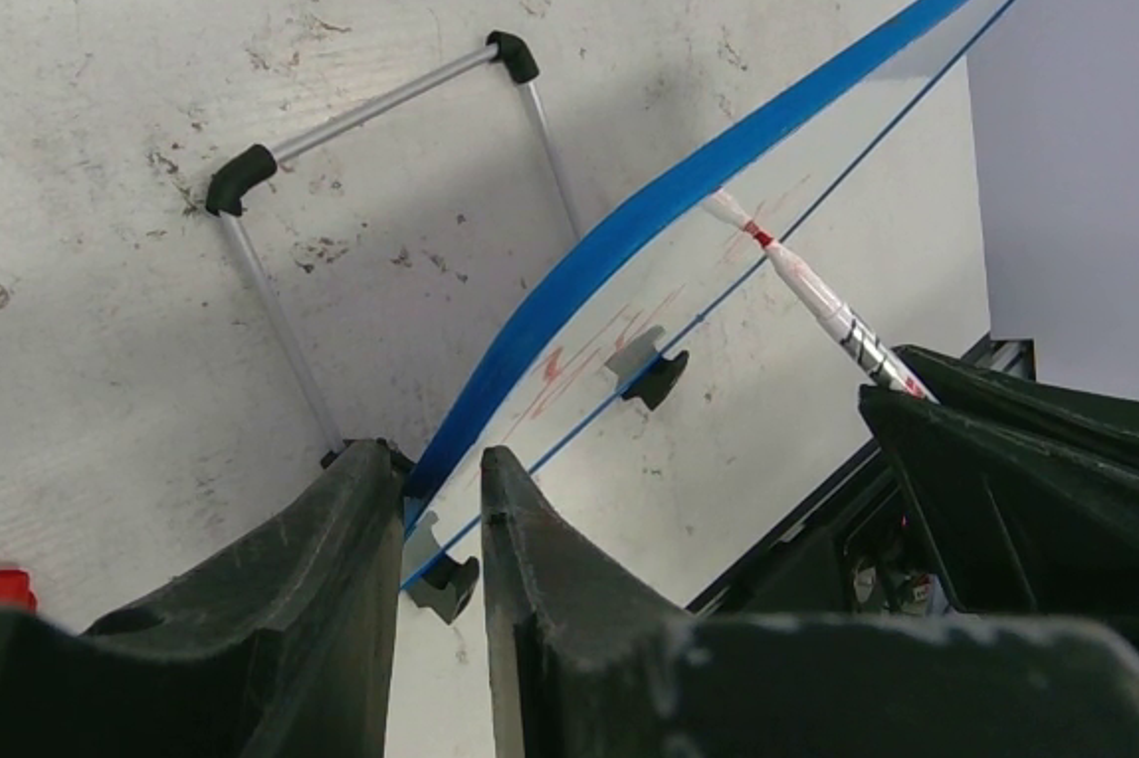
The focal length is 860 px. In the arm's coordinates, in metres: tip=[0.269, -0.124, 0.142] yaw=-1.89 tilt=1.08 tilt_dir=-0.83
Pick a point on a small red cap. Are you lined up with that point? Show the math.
Small red cap: pixel (4, 584)
Spot straight below the gripper: (136, 417)
Offset right in the image: about -0.037 m
Offset up in the image: about -0.042 m
Image right, in the arm's axes = (cos(yaw), sin(yaw)) = (cos(-1.89), sin(-1.89)) = (-0.314, -0.949)
Image up, in the arm's axes = (-sin(yaw), cos(yaw)) = (0.949, -0.314)
Move = offset right * image right + offset up * image up = -0.037 * (-0.314, -0.949) + (-0.042) * (0.949, -0.314) = (-0.028, 0.048) m
Target = tip + move = (0.269, -0.124) + (-0.028, 0.048) = (0.241, -0.076) m
Distance to move = sqrt((-0.028)^2 + 0.048^2) = 0.056 m
Lined up (within 0.02 m)? 0.056 >= 0.02, so no
